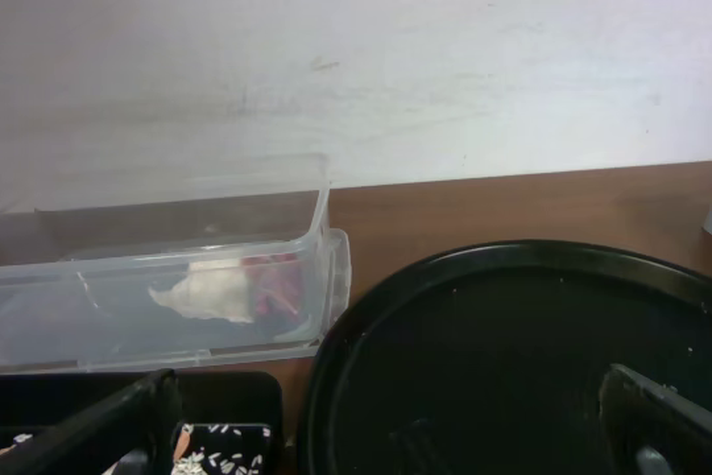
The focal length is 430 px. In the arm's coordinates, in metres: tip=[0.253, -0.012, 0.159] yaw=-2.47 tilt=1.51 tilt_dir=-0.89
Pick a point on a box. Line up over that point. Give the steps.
Box: pixel (148, 269)
Going straight down, the gripper lands: below the image
Gap right in the image ≈ -0.171 m
Gap up in the image ≈ 0.173 m
Image right, in the arm's axes = (cos(yaw), sin(yaw)) = (cos(-2.47), sin(-2.47)) = (-0.783, -0.622)
Image up, in the arm's axes = (-sin(yaw), cos(yaw)) = (0.622, -0.783)
Move = gap right * image right + gap up * image up = -0.171 * (-0.783, -0.622) + 0.173 * (0.622, -0.783) = (0.241, -0.029) m
New position = tip + move = (0.253, -0.012) + (0.241, -0.029) = (0.494, -0.041) m
Length of the move = sqrt(0.241^2 + (-0.029)^2) = 0.243 m
Lined up to begin with (within 0.02 m)? 0.243 >= 0.02, so no
